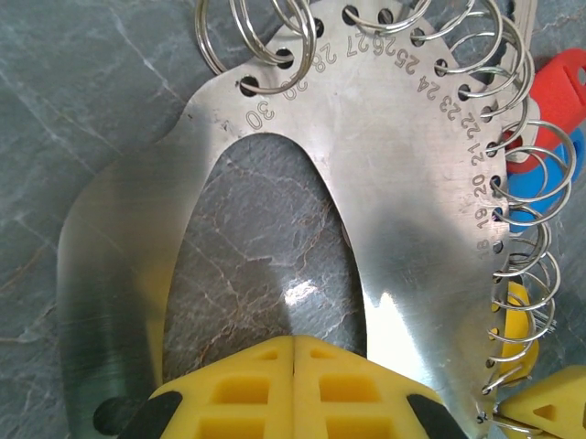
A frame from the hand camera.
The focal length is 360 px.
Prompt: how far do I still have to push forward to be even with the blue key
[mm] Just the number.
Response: 34

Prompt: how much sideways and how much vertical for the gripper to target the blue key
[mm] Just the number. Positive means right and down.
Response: (+70, -34)

